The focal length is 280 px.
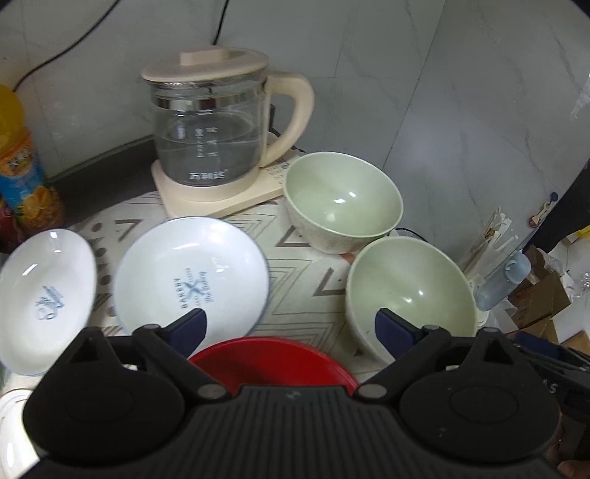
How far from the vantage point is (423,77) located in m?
0.69

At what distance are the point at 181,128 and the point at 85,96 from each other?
20.8cm

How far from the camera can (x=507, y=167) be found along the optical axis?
592mm

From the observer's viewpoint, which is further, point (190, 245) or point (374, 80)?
point (374, 80)

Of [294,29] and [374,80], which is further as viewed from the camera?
[374,80]

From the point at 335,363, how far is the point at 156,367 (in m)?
0.15

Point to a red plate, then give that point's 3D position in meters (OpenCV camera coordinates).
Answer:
(273, 361), at (-0.015, 0.094, 0.209)

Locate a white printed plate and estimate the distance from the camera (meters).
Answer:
(192,276), 0.303 meters

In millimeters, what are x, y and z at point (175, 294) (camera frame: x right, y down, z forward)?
(-131, 55, 287)

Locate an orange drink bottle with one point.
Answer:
(22, 177)

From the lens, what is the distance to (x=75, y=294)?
0.26 m

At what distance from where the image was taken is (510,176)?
1.951 feet

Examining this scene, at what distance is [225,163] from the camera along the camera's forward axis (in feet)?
1.00

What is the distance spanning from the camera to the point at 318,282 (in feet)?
1.06

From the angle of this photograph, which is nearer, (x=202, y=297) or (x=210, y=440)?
(x=210, y=440)

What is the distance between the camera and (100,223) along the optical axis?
0.33 m

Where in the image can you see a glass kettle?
[214, 129]

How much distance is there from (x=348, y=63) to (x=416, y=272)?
506 mm

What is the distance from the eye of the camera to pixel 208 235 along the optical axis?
32.0 cm

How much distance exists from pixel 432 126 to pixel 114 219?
2.959ft

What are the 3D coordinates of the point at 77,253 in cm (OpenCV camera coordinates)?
(-27.0, 1.0, 26.9)
